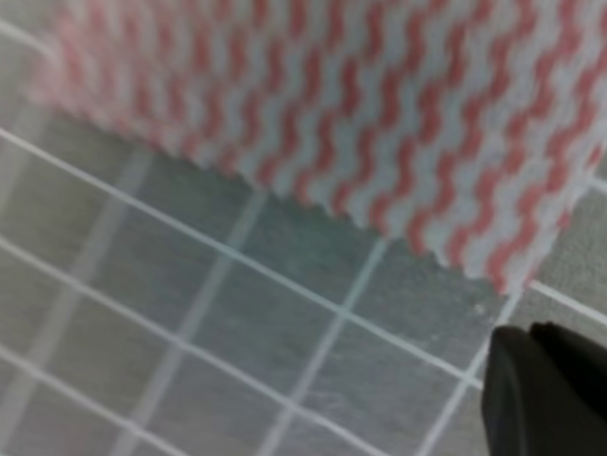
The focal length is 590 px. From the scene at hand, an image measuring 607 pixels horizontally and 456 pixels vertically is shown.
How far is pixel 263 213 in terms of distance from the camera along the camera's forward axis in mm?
211

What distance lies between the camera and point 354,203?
0.673 ft

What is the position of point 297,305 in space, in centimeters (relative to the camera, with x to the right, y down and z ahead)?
(-0.2, 2.8, 21.1)

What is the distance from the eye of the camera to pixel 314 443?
214 mm

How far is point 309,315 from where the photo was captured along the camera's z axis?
21.1 centimetres

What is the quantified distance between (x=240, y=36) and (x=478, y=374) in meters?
0.141

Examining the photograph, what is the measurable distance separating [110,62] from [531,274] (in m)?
0.162

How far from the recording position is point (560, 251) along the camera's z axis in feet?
0.650

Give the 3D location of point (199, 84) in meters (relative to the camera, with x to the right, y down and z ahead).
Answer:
(-0.036, -0.050, 0.207)

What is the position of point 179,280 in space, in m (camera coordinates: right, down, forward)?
(-0.046, 0.019, 0.216)

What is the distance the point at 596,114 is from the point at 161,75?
14.4cm

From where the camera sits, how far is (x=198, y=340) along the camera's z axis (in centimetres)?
21.7

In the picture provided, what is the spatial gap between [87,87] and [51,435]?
134mm

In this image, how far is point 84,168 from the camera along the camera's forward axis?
0.218m

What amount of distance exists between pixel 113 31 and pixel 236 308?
106 millimetres

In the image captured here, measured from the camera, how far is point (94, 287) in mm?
222

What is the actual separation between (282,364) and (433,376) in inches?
2.10

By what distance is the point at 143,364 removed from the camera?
0.221m
